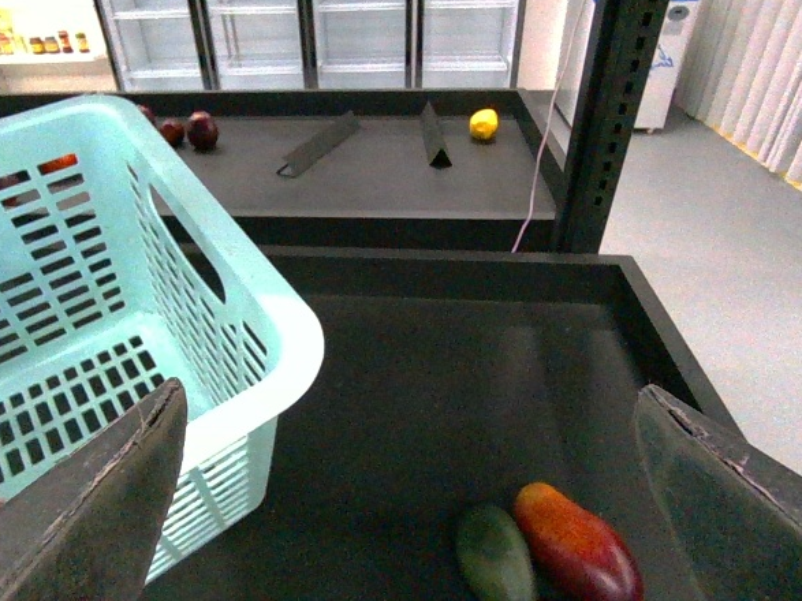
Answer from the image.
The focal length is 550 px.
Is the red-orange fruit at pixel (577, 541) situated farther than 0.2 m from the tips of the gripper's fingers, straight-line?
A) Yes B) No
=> A
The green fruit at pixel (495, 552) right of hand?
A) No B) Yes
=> B
